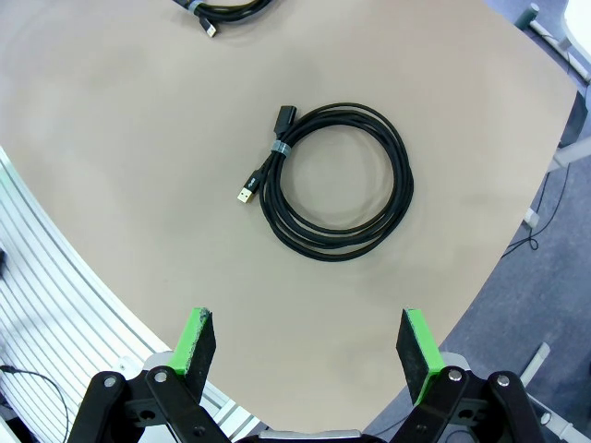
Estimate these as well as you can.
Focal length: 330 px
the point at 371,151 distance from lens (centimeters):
33
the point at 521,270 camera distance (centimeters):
112
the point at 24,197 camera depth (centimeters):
52
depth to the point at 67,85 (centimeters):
37
